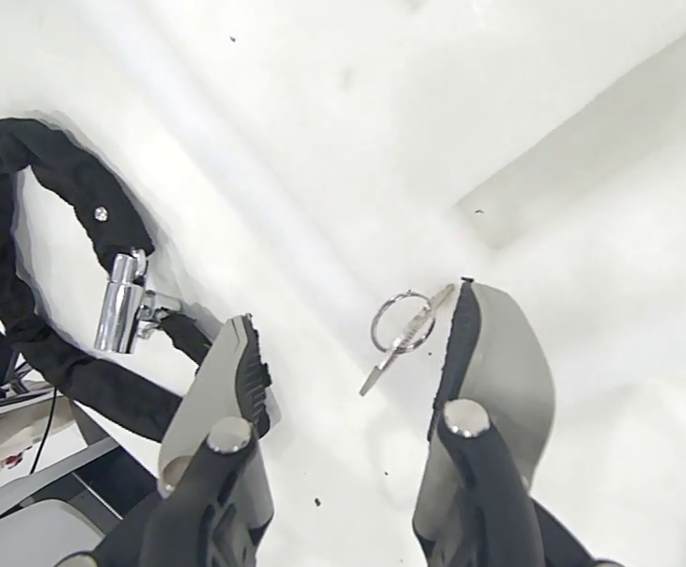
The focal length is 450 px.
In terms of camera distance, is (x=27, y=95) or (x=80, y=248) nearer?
(x=27, y=95)

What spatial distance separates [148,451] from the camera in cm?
33.8

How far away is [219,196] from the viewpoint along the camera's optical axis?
216 millimetres

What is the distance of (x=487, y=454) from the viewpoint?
0.077 m

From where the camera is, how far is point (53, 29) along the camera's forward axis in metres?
0.218

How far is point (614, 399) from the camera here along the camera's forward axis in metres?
0.173

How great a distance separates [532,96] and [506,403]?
0.268 ft

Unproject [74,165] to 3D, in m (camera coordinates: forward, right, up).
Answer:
(0.230, -0.136, 0.059)

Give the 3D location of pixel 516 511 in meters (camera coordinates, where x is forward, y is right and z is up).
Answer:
(0.068, 0.028, -0.037)

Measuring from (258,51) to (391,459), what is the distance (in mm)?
200

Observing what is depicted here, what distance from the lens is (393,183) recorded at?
0.469 feet

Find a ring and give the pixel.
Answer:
[406, 333]

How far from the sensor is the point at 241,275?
23.1 centimetres

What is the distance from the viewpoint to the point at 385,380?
219 millimetres

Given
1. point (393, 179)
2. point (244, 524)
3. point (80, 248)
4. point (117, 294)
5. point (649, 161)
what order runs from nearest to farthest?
point (244, 524) < point (649, 161) < point (393, 179) < point (117, 294) < point (80, 248)

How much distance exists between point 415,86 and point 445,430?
0.096m

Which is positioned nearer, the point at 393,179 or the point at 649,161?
the point at 649,161

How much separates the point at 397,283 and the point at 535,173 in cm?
5.6
